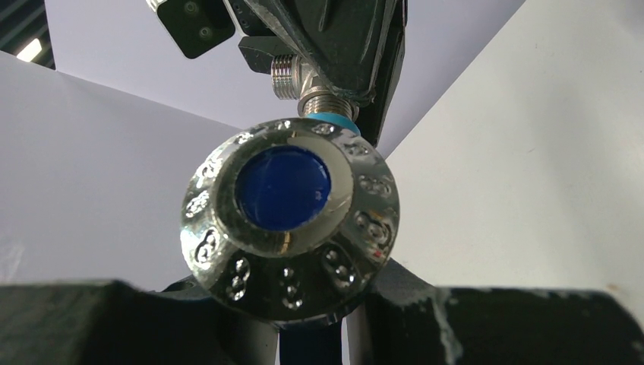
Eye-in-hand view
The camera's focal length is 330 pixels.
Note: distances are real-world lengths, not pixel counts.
The straight-line distance between the spot at (184, 152) and the spot at (493, 103) is 0.735 metres.
In camera coordinates, the spot at (64, 39) has a depth of 0.765 metres.
Relative to the camera, the spot at (184, 152) sits at a depth of 0.862 metres.
